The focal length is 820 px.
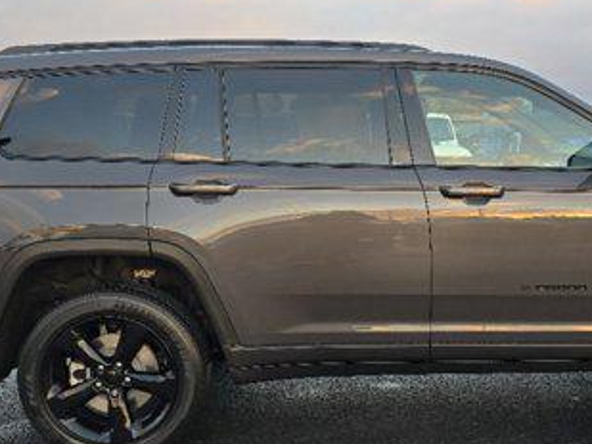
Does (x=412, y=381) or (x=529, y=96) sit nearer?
(x=529, y=96)

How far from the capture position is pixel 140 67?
3857mm

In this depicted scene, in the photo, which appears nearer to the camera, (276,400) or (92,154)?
(92,154)

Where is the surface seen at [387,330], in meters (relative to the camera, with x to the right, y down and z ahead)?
(0.42, 0.49, 3.68)

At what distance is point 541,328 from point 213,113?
5.86 ft

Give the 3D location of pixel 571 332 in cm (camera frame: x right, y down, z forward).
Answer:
(127, 51, 364)

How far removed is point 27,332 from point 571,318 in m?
2.54

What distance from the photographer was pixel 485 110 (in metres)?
3.75

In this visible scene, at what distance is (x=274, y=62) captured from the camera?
383cm

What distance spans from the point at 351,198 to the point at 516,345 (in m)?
1.02

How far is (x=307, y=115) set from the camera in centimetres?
377

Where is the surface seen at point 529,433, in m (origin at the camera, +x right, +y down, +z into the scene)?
(1.16, 1.05, 3.91)

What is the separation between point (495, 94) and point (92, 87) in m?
1.85

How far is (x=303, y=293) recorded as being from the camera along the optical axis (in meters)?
3.66

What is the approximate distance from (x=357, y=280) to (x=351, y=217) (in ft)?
0.94

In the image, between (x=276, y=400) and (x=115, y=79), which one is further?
(x=276, y=400)

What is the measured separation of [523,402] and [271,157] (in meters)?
1.99

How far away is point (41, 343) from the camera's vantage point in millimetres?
3728

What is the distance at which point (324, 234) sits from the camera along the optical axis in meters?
3.61

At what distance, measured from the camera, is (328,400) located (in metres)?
4.58

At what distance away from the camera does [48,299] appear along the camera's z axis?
13.0 ft
